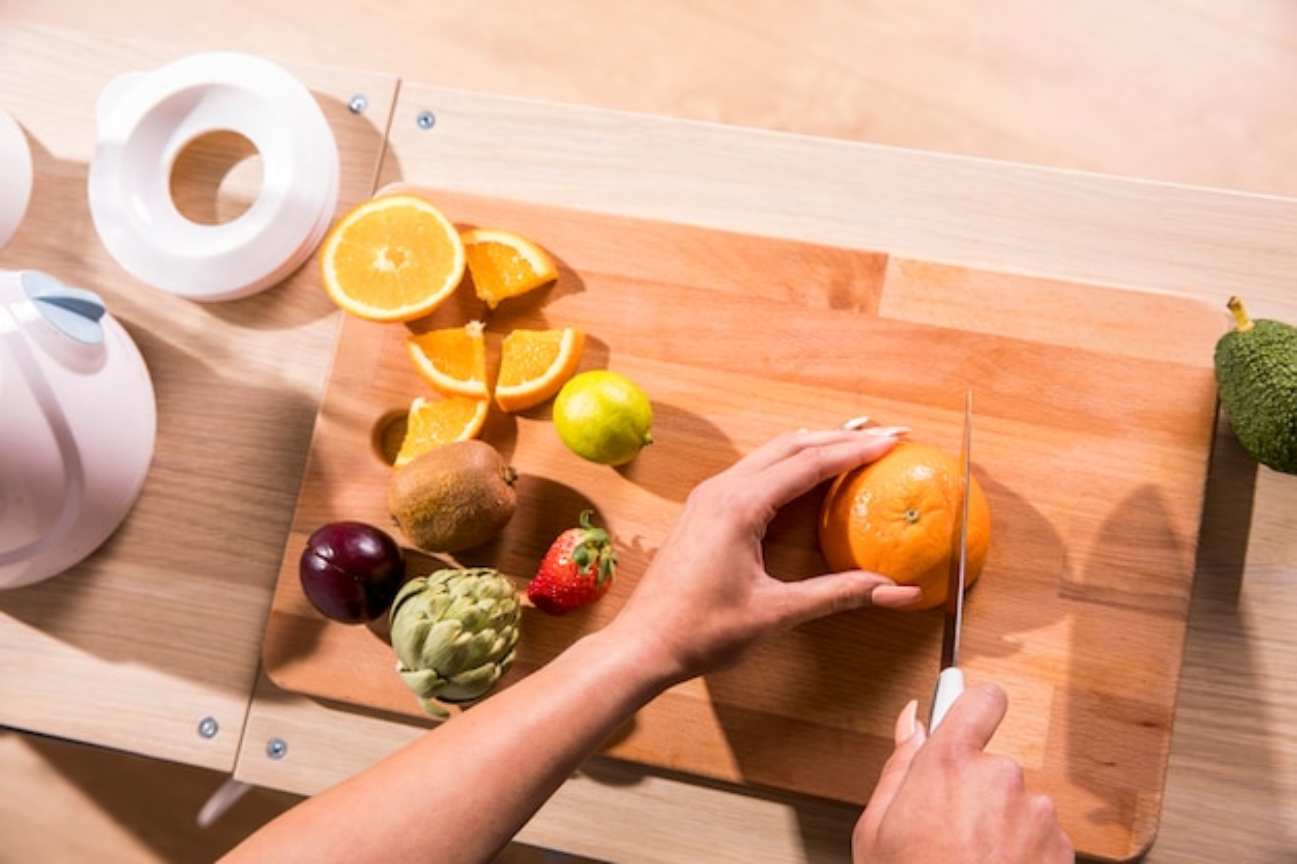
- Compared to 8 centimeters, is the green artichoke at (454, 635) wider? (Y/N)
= N.
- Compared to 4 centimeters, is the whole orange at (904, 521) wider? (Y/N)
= Y.
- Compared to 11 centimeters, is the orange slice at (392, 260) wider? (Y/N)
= N.
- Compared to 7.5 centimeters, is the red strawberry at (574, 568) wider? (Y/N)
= N.
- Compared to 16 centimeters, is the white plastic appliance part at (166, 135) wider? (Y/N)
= N.
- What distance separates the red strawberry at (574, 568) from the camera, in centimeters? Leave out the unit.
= 88.6
